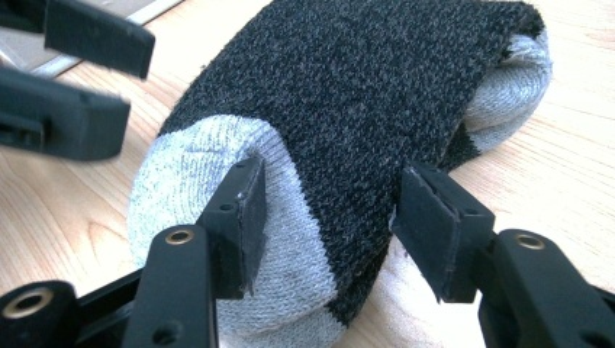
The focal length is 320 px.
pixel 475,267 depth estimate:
7.1 cm.
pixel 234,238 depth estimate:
7.1 cm.
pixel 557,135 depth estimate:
16.4 cm.
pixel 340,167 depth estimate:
11.2 cm.
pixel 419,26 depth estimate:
12.8 cm.
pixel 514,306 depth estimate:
5.5 cm.
